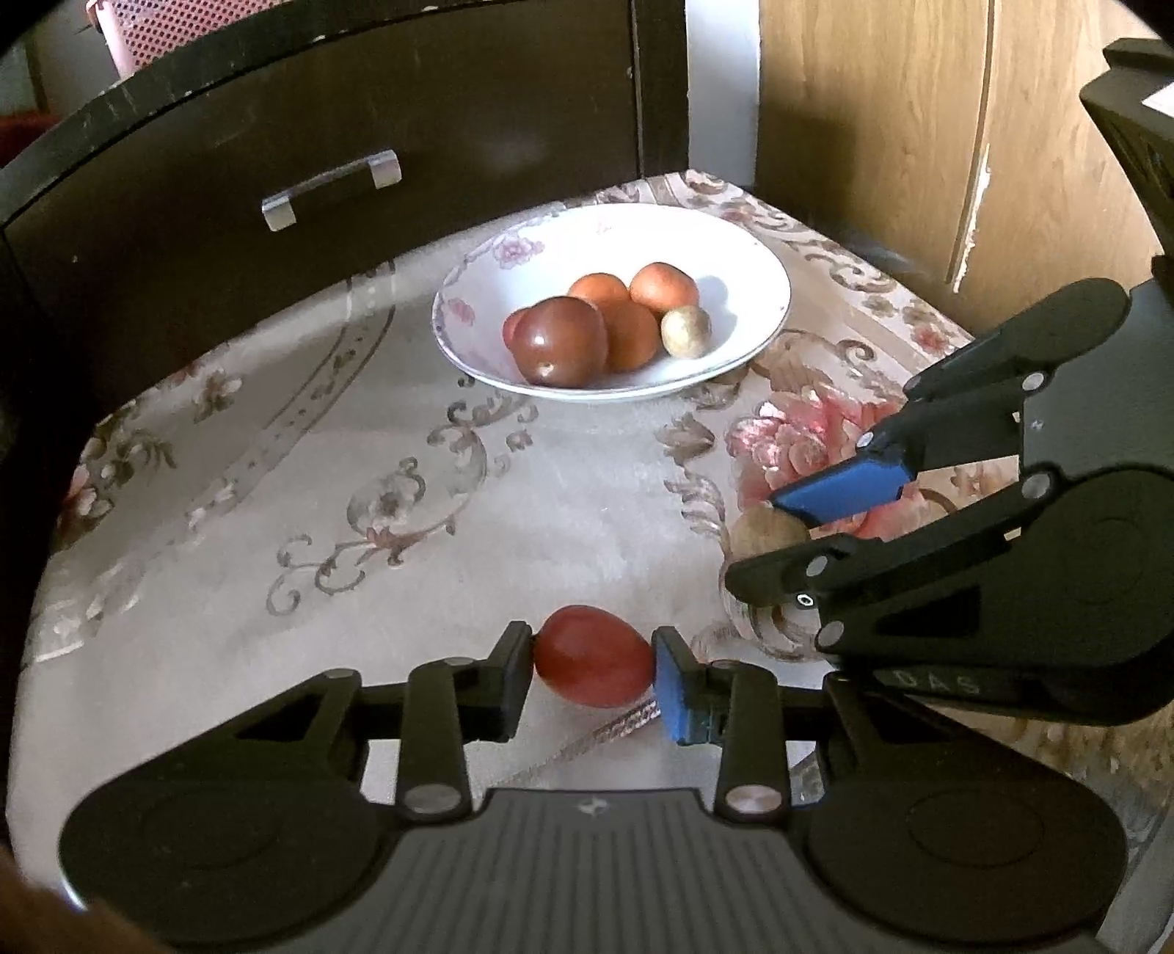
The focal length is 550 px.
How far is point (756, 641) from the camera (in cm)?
18.0
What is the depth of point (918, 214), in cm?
59.3
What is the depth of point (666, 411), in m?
0.249
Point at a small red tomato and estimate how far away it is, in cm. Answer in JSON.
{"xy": [593, 654], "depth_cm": 13.9}
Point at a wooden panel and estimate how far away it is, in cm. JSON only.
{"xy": [916, 132], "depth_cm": 51.3}
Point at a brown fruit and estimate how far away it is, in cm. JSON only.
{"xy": [763, 535], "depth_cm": 18.2}
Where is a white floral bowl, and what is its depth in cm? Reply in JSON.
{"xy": [742, 265], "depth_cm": 27.7}
